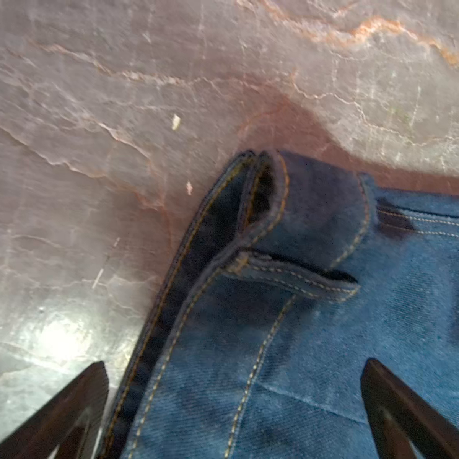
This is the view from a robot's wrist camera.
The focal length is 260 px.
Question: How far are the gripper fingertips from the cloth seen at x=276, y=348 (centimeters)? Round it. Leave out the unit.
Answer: 4

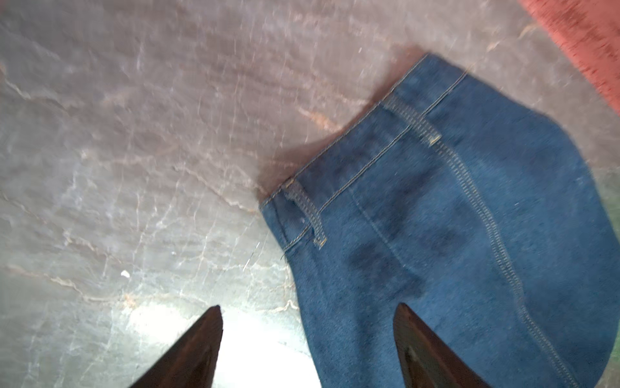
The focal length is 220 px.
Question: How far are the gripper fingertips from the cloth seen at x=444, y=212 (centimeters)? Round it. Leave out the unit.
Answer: 18

